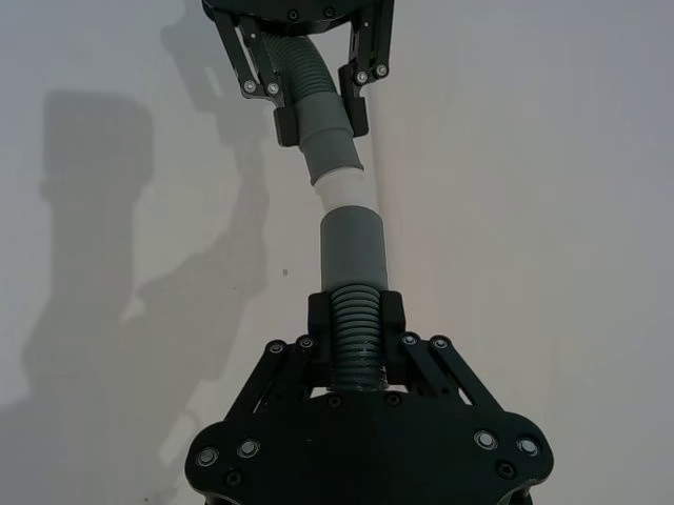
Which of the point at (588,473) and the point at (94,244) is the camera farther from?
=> For the point at (588,473) versus the point at (94,244), the deeper object is the point at (588,473).
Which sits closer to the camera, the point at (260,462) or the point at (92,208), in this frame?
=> Depth-wise, of the point at (260,462) and the point at (92,208), the nearer is the point at (260,462).
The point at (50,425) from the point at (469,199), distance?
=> A straight line from the point at (50,425) to the point at (469,199) would be 38.7 cm long.
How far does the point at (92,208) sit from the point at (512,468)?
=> The distance from the point at (512,468) to the point at (92,208) is 23.2 cm.
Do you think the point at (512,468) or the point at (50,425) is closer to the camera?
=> Depth-wise, of the point at (512,468) and the point at (50,425), the nearer is the point at (512,468).
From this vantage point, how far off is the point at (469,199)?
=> The range from the camera to the point at (469,199) is 43.1 cm.
